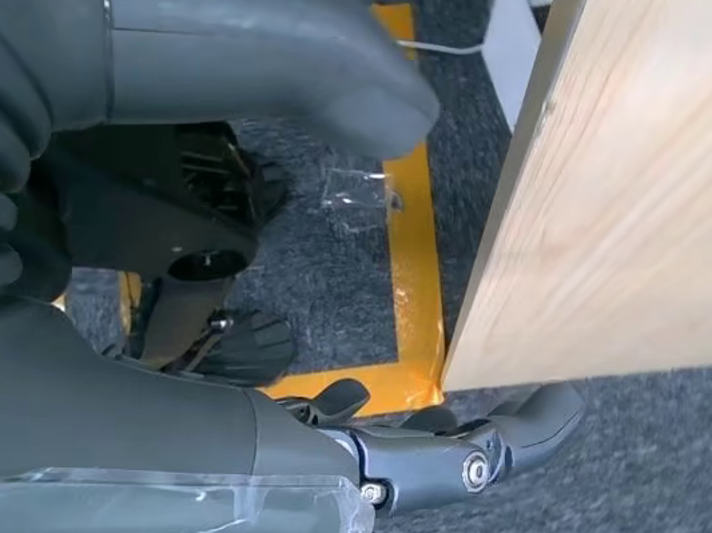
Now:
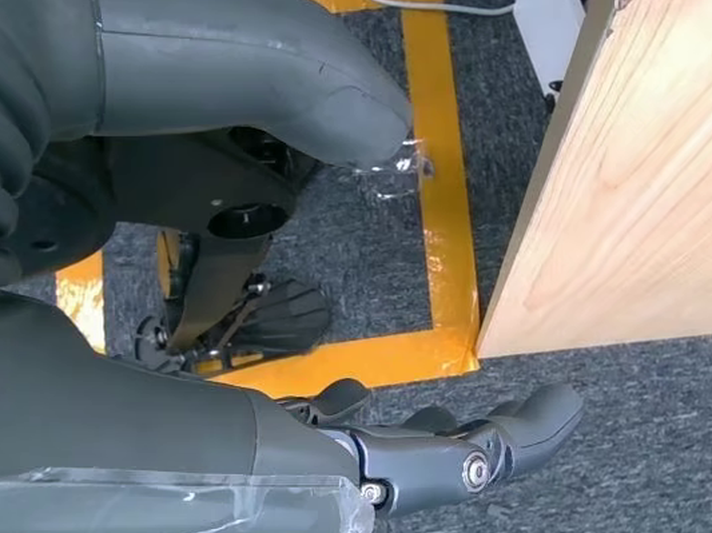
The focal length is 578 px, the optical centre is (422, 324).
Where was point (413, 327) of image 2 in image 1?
[379, 360]
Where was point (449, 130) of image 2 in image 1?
[417, 165]
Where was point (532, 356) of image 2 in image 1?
[496, 389]
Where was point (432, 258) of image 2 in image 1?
[398, 291]
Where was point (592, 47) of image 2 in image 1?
[524, 140]
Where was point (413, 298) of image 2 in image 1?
[379, 331]
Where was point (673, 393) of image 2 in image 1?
[634, 427]
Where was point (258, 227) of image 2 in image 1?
[220, 269]
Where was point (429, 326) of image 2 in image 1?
[394, 359]
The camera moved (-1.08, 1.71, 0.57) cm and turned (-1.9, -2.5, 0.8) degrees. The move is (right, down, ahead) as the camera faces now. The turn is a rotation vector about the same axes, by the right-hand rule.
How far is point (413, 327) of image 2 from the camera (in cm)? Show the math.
Same point in image 1: (379, 360)
Lens distortion: small
Without the rotation = (379, 360) rotated by (1.9, 2.5, -0.8) degrees = (405, 341)
Shift in y = 341 - 327 = 14 px
Pixels from centre = 341 - 324 = 17 px
Depth = (focal length * move down - pixels from centre * move ahead) / shift = (578 * 1.71 - 17 * 0.57) / 14 = (988.38 - 9.69) / 14 = 978.69 / 14 = 69.9 cm
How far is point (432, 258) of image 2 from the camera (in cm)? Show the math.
Same point in image 1: (398, 291)
Lens distortion: small
Without the rotation = (398, 291) rotated by (1.9, 2.5, -0.8) degrees = (423, 272)
Shift in y = 272 - 258 = 14 px
Pixels from centre = 272 - 324 = -52 px
Depth = (focal length * move down - pixels from centre * move ahead) / shift = (578 * 1.71 - (-52) * 0.57) / 14 = (988.38 - (-29.64)) / 14 = 1018.02 / 14 = 72.7 cm
